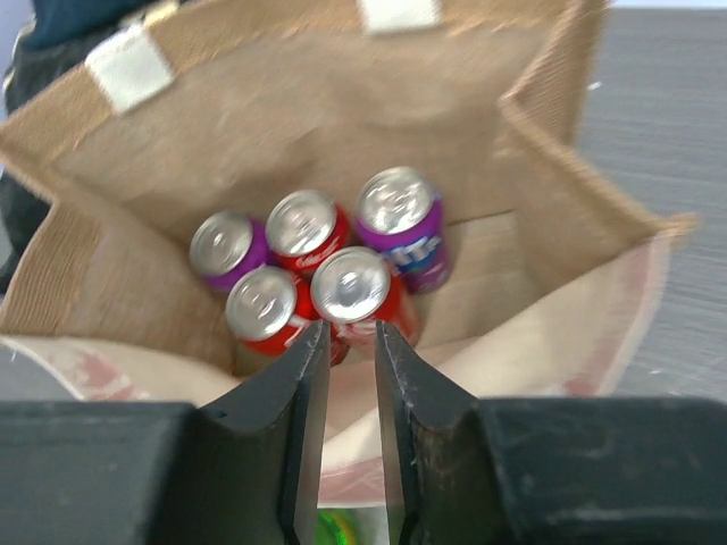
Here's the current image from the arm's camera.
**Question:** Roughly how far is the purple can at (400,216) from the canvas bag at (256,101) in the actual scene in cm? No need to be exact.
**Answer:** 12 cm

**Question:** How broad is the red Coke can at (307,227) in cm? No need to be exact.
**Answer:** 6 cm

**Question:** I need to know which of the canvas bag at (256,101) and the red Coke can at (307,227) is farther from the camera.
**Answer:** the red Coke can

